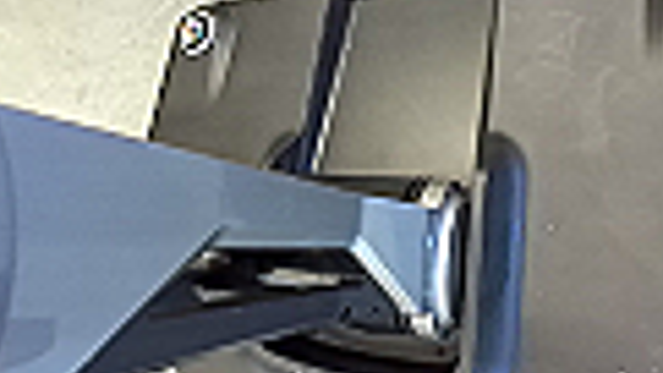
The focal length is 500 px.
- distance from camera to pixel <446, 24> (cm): 52.2
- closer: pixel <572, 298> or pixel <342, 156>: pixel <572, 298>
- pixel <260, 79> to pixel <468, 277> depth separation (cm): 20.2
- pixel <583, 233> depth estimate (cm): 36.6
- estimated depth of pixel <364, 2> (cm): 58.7
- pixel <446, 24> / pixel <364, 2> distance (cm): 11.7
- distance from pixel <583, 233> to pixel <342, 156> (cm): 25.1
